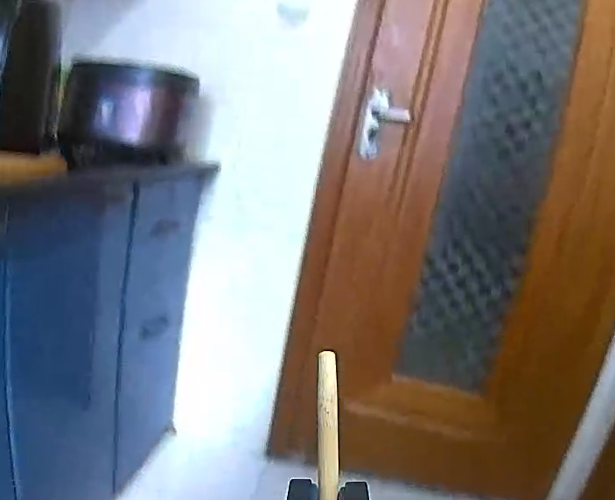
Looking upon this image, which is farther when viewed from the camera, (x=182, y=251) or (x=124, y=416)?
(x=182, y=251)

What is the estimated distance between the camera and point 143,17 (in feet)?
4.390

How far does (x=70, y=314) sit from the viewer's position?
83.2cm

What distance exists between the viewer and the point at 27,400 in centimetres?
72.6

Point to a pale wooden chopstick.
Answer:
[327,422]

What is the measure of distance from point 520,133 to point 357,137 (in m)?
0.410

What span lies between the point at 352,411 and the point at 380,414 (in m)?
0.078

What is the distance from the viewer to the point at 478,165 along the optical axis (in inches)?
51.18

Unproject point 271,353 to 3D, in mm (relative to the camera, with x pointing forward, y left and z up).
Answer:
(1456, 99, -280)

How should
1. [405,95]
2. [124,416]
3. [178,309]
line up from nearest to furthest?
[124,416] < [405,95] < [178,309]

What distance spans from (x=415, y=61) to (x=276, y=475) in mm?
1165

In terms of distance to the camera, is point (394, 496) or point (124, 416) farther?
point (394, 496)

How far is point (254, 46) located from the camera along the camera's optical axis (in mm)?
1322

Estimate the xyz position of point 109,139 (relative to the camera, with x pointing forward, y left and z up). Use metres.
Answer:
(1.072, 0.411, 0.243)

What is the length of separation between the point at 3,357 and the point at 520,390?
125.6cm

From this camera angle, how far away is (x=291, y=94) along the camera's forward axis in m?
1.331

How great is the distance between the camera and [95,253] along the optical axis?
881 millimetres

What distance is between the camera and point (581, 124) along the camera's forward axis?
1.236 m
